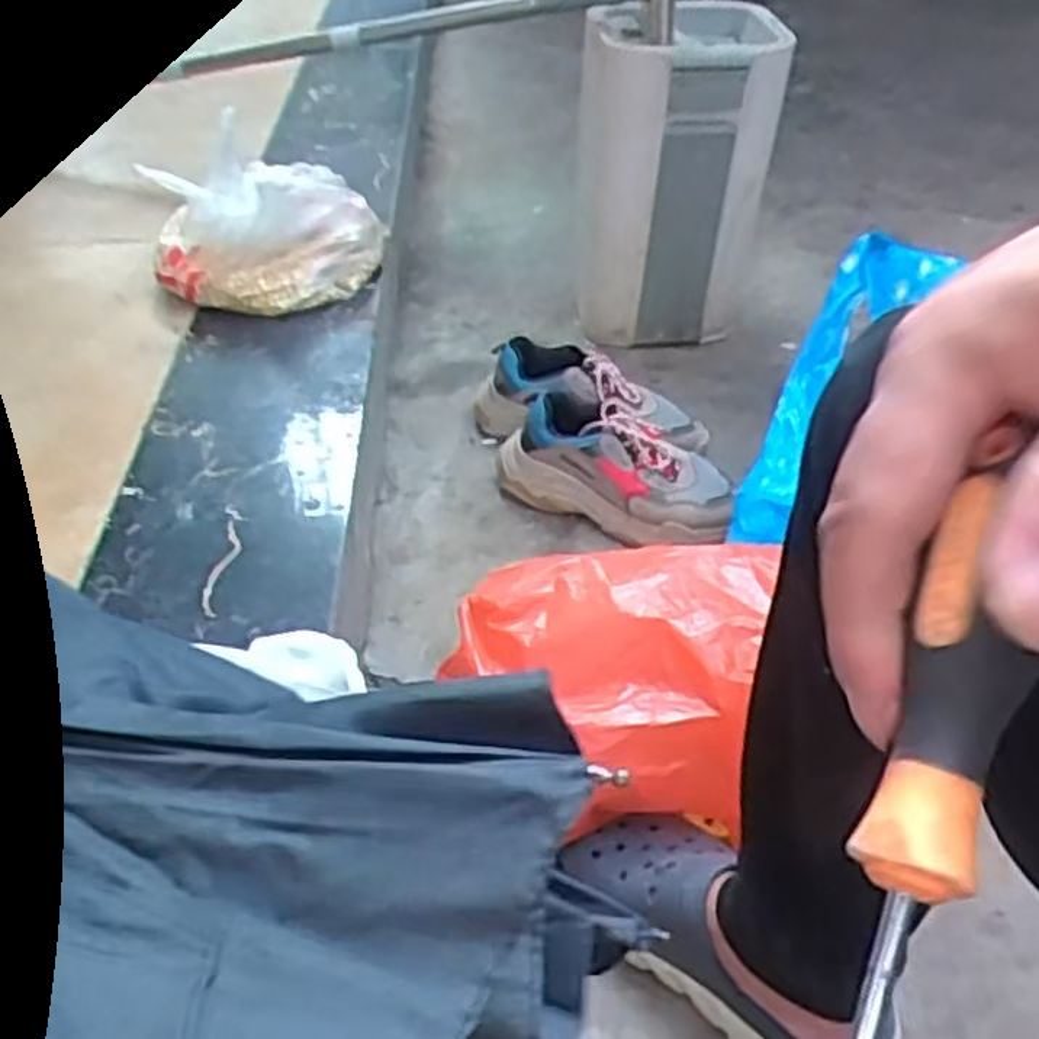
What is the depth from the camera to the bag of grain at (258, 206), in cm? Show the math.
Edges: (158, 237), (387, 237)
True span parallel to the image plane ≈ 28.8 cm
Span in pixels = 387 - 158 = 229 px
Focal length ≈ 1050 px
Depth = focal length * true span / span in pixels = 1050 * 28.8 / 229 = 132.1 cm
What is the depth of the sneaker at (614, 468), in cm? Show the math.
Edges: (505, 439), (728, 527)
True span parallel to the image plane ≈ 26.3 cm
Span in pixels = sqrt((728 - 505)^2 + (527 - 439)^2) = 240 px
Depth = focal length * true span / span in pixels = 1050 * 26.3 / 240 = 115.1 cm
